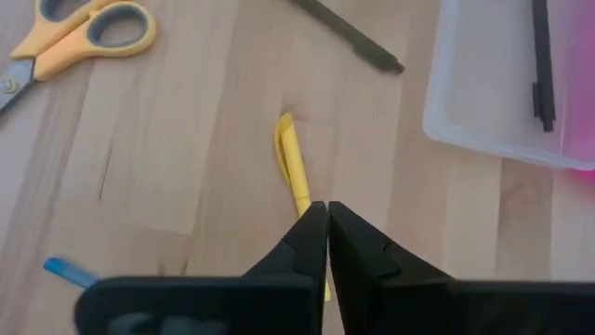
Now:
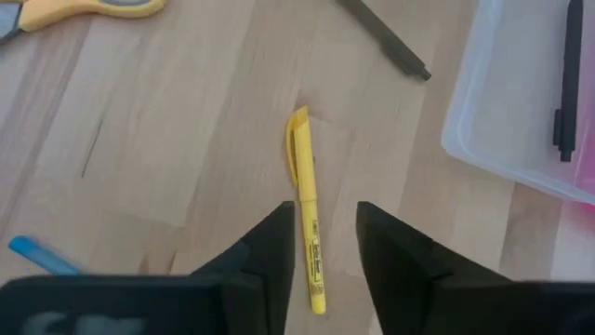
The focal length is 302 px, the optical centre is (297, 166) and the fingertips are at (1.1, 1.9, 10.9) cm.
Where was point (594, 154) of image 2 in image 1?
[576, 120]
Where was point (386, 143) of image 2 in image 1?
[370, 136]
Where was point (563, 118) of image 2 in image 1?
[541, 90]
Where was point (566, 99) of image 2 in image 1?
[541, 71]
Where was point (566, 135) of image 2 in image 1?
[546, 106]
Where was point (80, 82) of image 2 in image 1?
[89, 118]
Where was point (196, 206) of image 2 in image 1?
[201, 214]
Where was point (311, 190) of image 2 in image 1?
[303, 188]
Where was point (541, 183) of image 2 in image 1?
[526, 156]
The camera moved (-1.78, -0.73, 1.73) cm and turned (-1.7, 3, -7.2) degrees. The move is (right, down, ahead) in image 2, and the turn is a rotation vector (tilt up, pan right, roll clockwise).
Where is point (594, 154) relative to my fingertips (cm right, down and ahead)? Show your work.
Same point in image 1: (576, 120)
Lens distortion: small
With the camera's turn undone = (576, 120) rotated by (1.7, -3, 7.2) degrees = (553, 146)
Disparity in x = 553 - 594 = -41 px
Pixels from centre = 553 - 297 = 256 px
Depth = (focal length * move right - pixels from centre * move ahead) / disparity = (302 * (-1.78) - 256 * 1.73) / (-41) = (-537.56 - 442.88) / (-41) = -980.44 / (-41) = 23.9 cm
Right of the camera: about 23.8 cm
Down from the camera: about -0.9 cm
Offset = (right, down, depth) - fingertips = (23.8, -0.9, 23.9) - (1.1, 1.9, 10.9) = (22.7, -2.8, 13.0) cm
Between the fingers? no
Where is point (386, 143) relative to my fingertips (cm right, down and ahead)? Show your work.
Same point in image 1: (370, 136)
Lens distortion: small
With the camera's turn undone = (370, 136) rotated by (1.7, -3, 7.2) degrees = (357, 136)
Disparity in x = 357 - 386 = -29 px
Pixels from centre = 357 - 297 = 60 px
Depth = (focal length * move right - pixels from centre * move ahead) / disparity = (302 * (-1.78) - 60 * 1.73) / (-29) = (-537.56 - 103.8) / (-29) = -641.36 / (-29) = 22.1 cm
Right of the camera = (x - centre x) * depth / focal length = (386 - 297) * 22.1 / 302 = 6.5 cm
Down from the camera = (y - centre y) * depth / focal length = (143 - 166) * 22.1 / 302 = -1.7 cm
Offset = (right, down, depth) - fingertips = (6.5, -1.7, 22.1) - (1.1, 1.9, 10.9) = (5.4, -3.6, 11.2) cm
Between the fingers? no
